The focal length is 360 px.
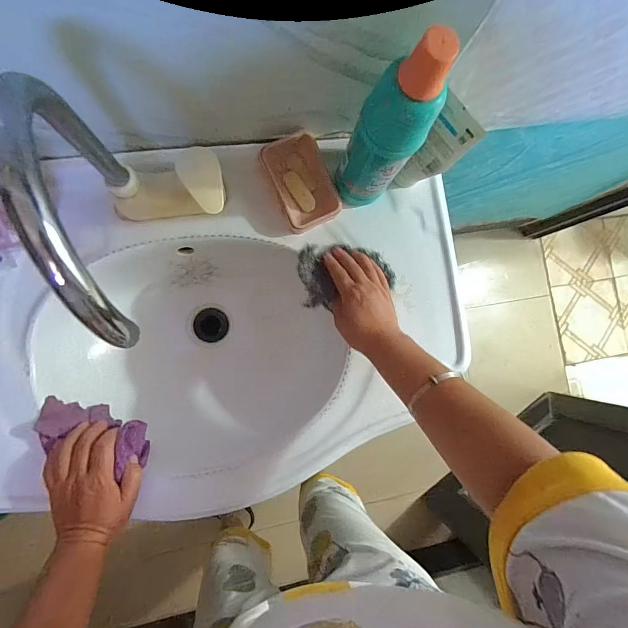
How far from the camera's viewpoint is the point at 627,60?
444 mm

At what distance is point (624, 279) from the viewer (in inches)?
54.27

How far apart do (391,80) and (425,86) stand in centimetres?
3.4

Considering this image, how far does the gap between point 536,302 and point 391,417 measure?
1.125 metres

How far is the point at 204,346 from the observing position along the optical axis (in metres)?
0.608

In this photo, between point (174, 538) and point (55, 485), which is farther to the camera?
point (174, 538)

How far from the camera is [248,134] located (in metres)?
0.470

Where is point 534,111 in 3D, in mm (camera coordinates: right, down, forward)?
(332, -306, 538)

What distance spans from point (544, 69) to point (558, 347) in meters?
1.153

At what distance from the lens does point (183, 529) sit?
1.100m

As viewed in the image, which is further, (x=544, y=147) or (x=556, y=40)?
(x=544, y=147)

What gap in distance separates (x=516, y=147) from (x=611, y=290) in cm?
104.6

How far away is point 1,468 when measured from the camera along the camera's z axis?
0.437 metres

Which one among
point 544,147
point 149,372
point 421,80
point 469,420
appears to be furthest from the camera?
point 544,147

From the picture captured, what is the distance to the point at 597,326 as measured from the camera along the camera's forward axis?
1336 mm

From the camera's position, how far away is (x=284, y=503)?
3.762 feet

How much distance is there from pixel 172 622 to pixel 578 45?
1.544m

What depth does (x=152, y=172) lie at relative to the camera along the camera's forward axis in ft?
1.423

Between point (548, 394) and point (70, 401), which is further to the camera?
point (548, 394)

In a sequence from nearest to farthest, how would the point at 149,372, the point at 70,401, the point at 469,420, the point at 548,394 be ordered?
the point at 469,420
the point at 70,401
the point at 149,372
the point at 548,394

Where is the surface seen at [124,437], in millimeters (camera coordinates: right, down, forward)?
(-239, 156, 451)

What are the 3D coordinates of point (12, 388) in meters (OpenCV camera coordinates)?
(-0.379, 0.094, 0.448)

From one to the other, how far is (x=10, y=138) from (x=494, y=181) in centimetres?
88.2
